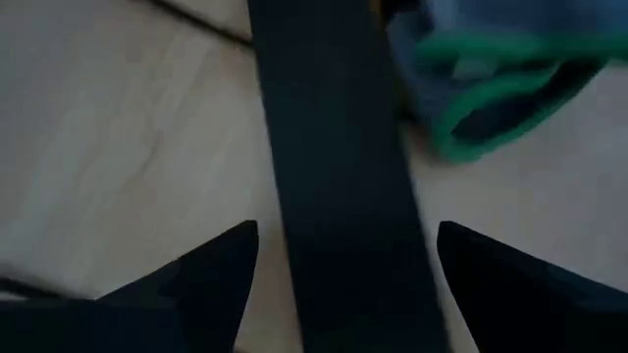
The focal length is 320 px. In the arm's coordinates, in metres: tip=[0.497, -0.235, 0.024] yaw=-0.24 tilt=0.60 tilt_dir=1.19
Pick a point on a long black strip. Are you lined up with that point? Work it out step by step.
Long black strip: pixel (363, 279)
Going straight down, the gripper lands at: (336, 235)
Error right in the image ≈ 0.011 m
Error up in the image ≈ -0.018 m
Image right, in the arm's axes = (cos(yaw), sin(yaw)) = (cos(-0.24), sin(-0.24)) = (0.971, -0.238)
Image up, in the arm's axes = (-sin(yaw), cos(yaw)) = (0.238, 0.971)
Move = error right × image right + error up × image up = 0.011 × (0.971, -0.238) + (-0.018) × (0.238, 0.971) = (0.006, -0.020) m
Goal = tip + move = (0.497, -0.235) + (0.006, -0.020) = (0.503, -0.255) m
Length of the move = √(0.006² + (-0.020)²) = 0.021 m
Lined up (within 0.02 m)? 0.021 ≥ 0.02, so no
